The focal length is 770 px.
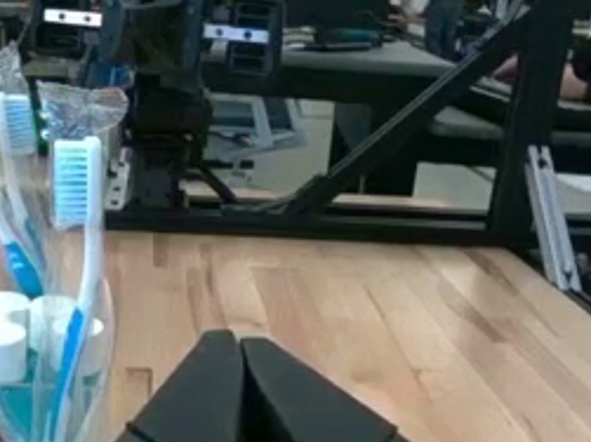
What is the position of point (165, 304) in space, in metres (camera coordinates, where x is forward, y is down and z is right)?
(0.579, 0.064, -0.101)

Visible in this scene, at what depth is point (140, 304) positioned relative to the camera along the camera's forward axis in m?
0.573

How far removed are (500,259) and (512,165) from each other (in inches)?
3.64

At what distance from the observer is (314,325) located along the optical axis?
1.884 ft

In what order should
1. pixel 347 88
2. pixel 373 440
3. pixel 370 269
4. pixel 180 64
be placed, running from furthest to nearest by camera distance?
pixel 347 88, pixel 370 269, pixel 180 64, pixel 373 440

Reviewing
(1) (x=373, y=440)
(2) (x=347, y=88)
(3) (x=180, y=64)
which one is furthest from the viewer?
(2) (x=347, y=88)

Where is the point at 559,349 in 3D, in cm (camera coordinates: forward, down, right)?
(59.1, 9.4, 18.8)

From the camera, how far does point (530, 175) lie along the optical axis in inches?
30.64

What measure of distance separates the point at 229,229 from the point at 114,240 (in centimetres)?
11.6

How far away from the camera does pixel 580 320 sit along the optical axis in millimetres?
644

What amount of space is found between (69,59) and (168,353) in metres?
0.237

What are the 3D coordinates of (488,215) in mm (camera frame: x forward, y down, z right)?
(798, -5, 187)

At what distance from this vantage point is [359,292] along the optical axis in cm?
64.9

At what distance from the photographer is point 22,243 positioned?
1.086ft

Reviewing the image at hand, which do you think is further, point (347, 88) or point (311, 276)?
point (347, 88)

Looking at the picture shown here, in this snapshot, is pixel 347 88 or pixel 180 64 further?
pixel 347 88

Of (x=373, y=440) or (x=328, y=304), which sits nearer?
(x=373, y=440)

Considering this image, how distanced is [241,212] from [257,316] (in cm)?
18.6

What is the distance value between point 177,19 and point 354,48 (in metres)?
0.685

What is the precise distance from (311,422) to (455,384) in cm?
46.0

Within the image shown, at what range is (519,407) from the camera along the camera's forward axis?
1.639 feet

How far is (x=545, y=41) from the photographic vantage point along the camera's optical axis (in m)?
0.741

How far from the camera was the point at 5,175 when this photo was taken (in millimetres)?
327
